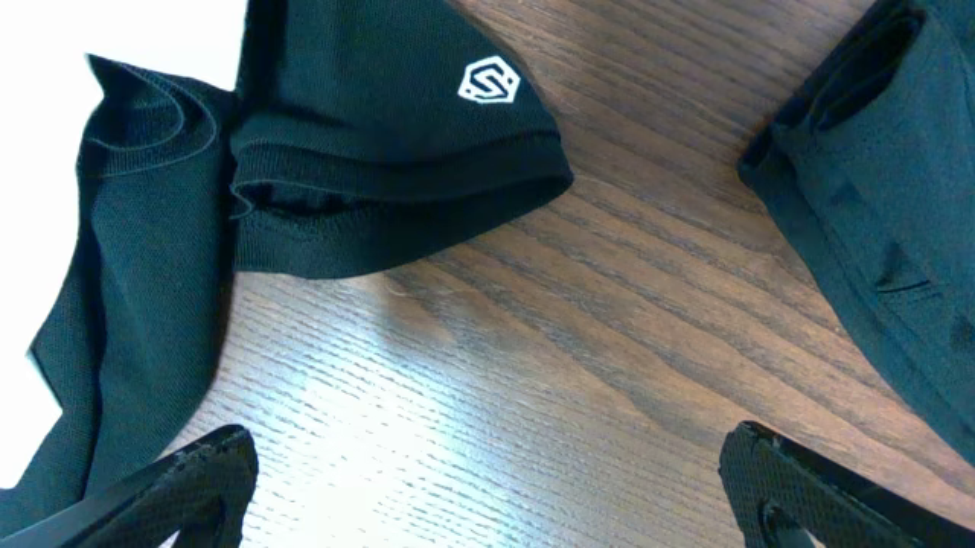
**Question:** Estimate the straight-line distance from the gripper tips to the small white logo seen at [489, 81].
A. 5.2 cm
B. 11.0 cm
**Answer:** B. 11.0 cm

